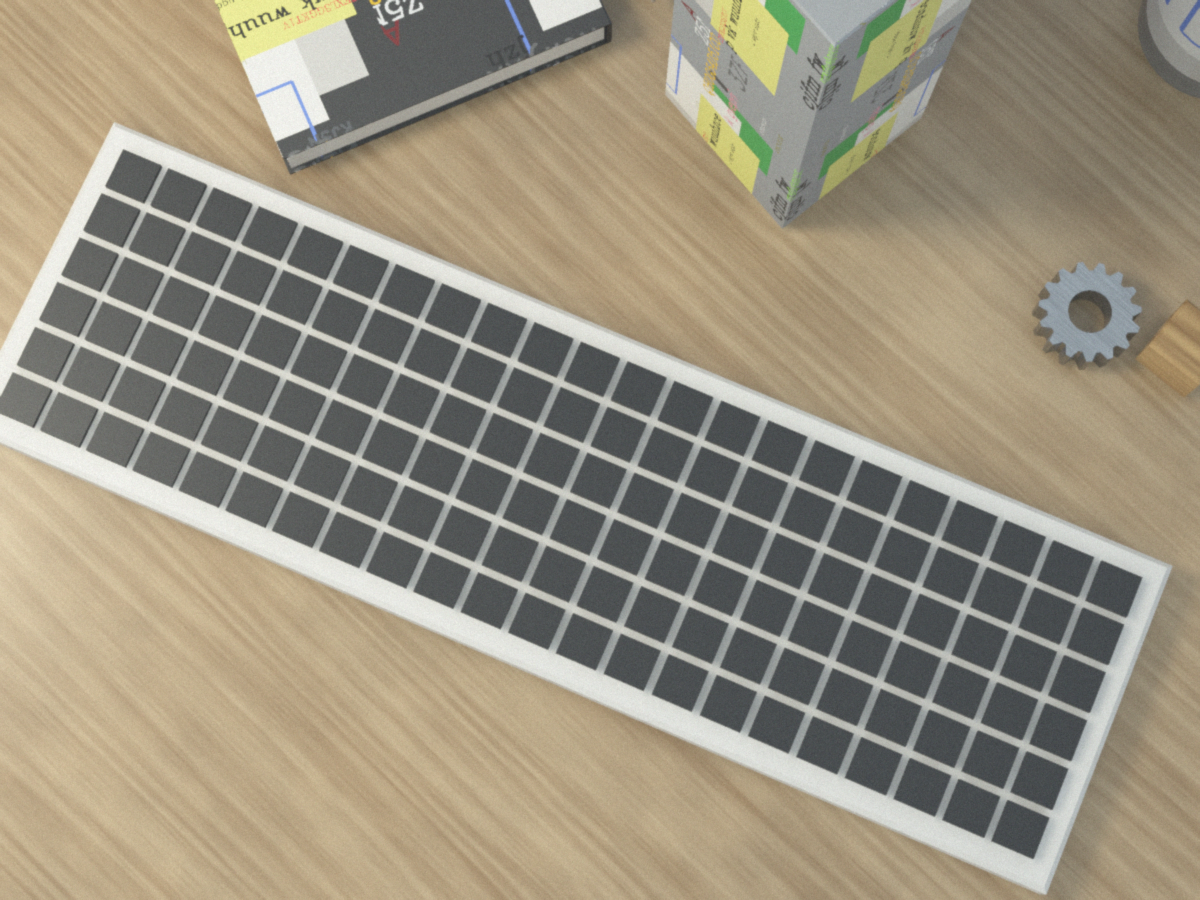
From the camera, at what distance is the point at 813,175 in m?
0.83

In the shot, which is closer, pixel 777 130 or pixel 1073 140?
pixel 777 130

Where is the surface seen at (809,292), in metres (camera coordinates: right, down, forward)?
(0.081, -0.061, 0.867)

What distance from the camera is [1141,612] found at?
829mm

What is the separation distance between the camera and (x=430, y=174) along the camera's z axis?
87.5cm

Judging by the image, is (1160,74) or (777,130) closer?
(777,130)

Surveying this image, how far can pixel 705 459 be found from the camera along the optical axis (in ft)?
2.74

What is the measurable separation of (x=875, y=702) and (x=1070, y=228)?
0.20 metres

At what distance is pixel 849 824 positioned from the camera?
0.83m

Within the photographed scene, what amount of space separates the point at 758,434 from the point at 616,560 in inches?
2.82

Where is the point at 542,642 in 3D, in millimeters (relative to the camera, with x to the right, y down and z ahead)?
(-21, 70, 822)

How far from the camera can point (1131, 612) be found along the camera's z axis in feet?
2.72

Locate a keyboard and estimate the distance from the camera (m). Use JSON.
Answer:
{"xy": [579, 505], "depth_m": 0.833}

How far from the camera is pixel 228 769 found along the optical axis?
2.722 feet

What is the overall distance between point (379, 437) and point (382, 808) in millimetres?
137

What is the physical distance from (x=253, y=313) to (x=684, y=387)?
16.4cm

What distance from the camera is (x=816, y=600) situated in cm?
82.9
